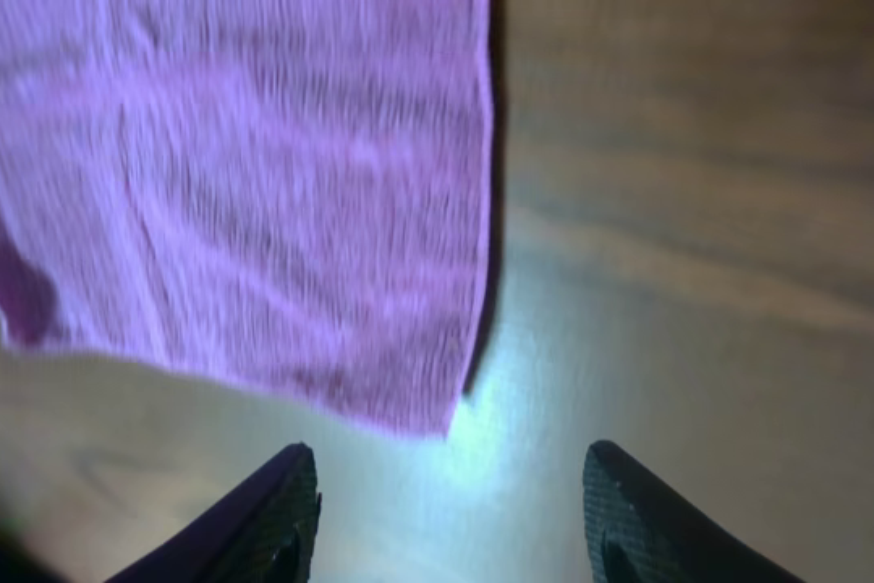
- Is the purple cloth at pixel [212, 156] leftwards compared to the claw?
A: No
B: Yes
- B
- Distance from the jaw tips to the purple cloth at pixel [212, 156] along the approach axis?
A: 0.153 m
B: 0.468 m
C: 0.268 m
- A
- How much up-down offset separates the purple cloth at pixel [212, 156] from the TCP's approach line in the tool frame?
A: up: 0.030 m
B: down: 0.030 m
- A
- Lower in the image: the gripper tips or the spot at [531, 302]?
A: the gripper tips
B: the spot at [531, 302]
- A
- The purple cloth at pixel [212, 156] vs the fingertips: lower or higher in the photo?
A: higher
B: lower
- A
